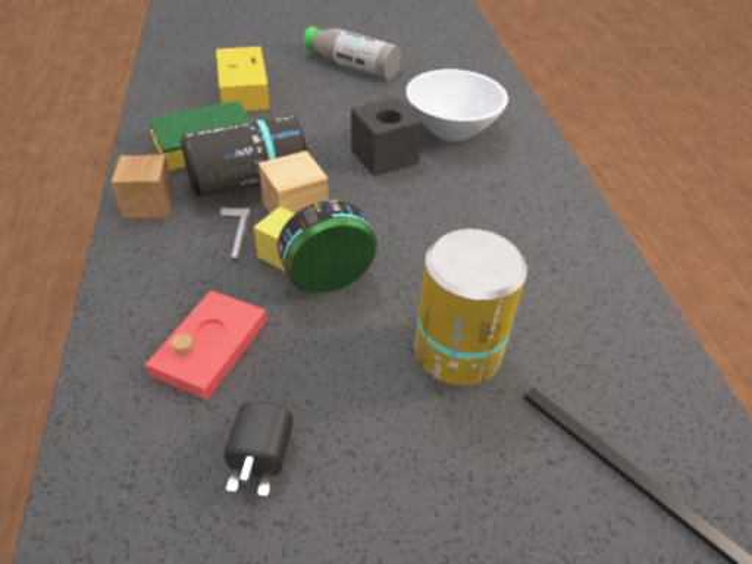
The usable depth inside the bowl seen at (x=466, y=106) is 4.8 cm.
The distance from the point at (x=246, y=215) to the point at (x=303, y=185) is 7.5 cm.
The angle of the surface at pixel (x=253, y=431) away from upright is 90°.
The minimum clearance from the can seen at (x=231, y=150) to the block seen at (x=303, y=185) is 0.9 cm.
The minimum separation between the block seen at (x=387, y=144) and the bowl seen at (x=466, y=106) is 1.2 cm.
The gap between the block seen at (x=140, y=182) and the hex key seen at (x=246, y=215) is 5.5 cm.
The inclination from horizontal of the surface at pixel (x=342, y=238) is 90°.
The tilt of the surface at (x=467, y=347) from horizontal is 90°.
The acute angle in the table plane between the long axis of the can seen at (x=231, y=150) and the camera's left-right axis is 23°.
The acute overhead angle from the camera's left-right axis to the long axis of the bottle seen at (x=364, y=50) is 31°.
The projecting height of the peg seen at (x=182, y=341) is 1.0 cm.
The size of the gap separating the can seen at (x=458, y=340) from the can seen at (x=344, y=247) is 7.1 cm.
